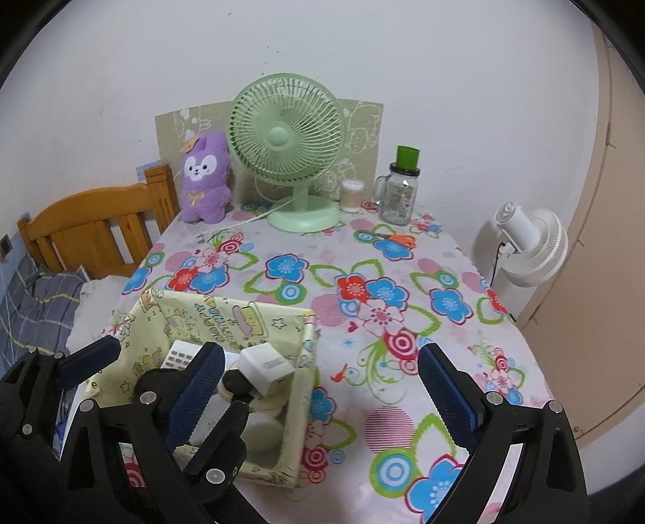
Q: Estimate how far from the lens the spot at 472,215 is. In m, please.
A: 0.718 m
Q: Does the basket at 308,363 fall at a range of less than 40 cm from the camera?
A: yes
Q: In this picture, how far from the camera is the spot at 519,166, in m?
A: 0.588 m
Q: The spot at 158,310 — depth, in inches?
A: 9.4 in
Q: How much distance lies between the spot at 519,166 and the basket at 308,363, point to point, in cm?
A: 92.1 cm
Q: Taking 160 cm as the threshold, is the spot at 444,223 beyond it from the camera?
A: no
